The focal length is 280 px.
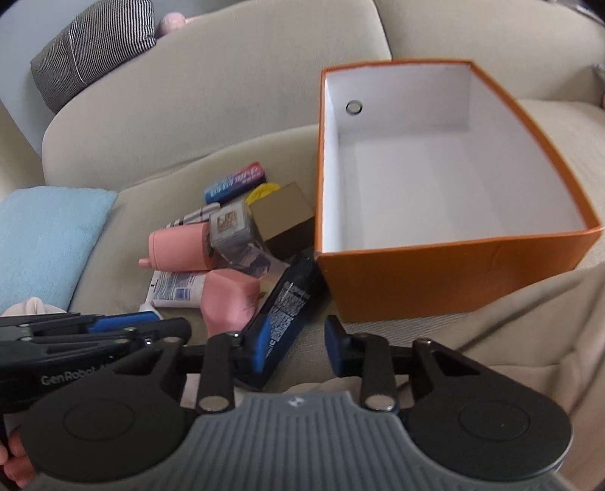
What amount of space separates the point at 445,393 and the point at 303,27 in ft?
1.979

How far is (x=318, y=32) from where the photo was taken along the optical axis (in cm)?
41.6

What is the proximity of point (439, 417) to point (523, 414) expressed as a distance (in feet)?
0.074

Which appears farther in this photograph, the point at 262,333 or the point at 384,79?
the point at 384,79

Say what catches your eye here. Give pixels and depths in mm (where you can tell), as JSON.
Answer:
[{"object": "dark blue tube", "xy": [287, 306], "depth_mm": 242}, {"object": "striped cushion", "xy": [95, 45]}, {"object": "light blue towel", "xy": [48, 234]}]

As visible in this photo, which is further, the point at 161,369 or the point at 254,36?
the point at 254,36

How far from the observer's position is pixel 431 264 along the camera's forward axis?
0.164m

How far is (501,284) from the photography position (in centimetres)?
18.1

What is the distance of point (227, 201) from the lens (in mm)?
379

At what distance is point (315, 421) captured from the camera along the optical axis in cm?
5.2

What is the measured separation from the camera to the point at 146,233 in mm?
400

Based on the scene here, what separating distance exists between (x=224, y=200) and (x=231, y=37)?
13.70 inches

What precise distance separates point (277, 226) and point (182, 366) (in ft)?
0.705

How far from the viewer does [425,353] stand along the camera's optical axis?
0.079 meters

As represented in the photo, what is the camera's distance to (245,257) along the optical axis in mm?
299

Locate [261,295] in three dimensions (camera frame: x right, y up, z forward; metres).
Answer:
(-0.044, -0.032, 0.263)

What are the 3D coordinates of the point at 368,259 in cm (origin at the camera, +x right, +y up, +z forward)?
(3.6, 0.1, 16.3)

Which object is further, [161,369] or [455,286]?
[455,286]
